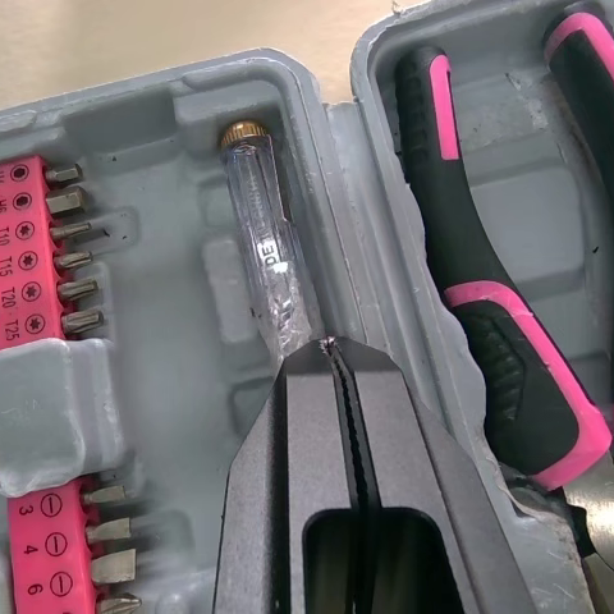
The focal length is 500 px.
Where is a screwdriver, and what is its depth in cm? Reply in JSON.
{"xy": [546, 429], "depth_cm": 9.8}
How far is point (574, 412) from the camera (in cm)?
9.7
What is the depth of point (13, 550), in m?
0.103
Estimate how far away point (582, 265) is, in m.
0.112
